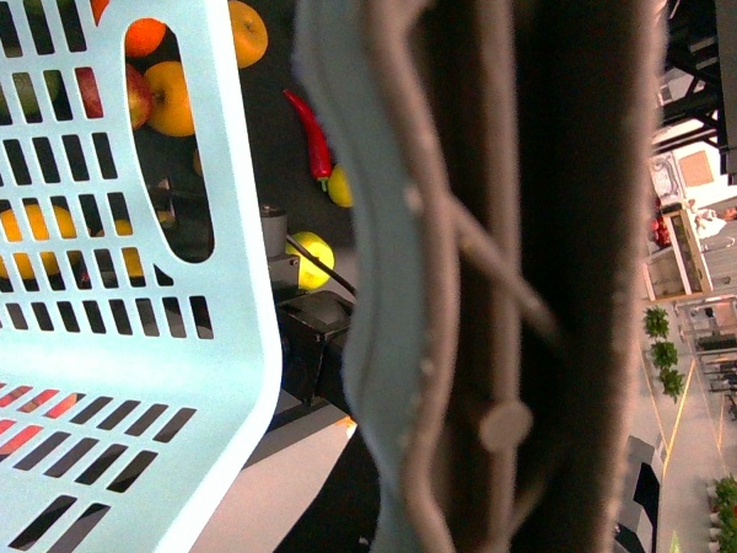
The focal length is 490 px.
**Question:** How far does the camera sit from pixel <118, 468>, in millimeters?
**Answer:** 213 mm from the camera.

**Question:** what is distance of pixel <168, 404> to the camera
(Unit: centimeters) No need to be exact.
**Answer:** About 24 cm from the camera.

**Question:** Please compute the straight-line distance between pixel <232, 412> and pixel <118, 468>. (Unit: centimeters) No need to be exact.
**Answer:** That's roughly 5 cm.

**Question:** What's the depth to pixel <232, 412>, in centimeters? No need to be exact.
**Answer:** Maybe 23 cm.

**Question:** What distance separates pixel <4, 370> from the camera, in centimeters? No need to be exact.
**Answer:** Depth: 27 cm.

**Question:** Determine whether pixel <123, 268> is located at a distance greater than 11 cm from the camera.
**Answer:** yes

